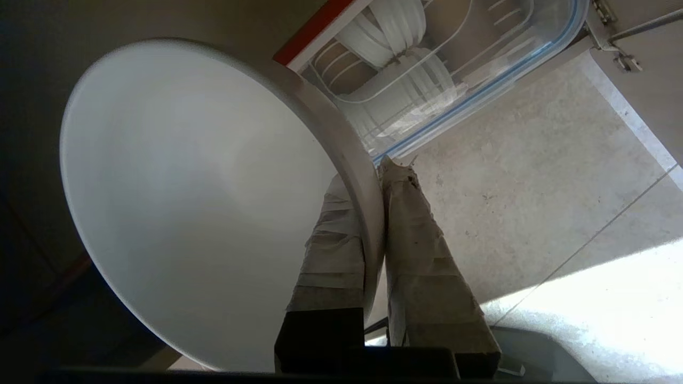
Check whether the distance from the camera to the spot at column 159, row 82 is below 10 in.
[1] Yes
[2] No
1
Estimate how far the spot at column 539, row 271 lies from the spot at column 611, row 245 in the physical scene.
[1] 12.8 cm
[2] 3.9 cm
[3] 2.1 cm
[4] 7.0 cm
1
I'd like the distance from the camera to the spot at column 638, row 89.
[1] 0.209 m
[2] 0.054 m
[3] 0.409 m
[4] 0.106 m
3
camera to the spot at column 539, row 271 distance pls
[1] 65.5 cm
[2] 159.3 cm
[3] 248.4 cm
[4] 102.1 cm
1
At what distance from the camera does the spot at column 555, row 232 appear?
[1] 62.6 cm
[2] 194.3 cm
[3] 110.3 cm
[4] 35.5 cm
1
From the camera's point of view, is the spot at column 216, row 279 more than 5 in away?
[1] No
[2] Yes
2
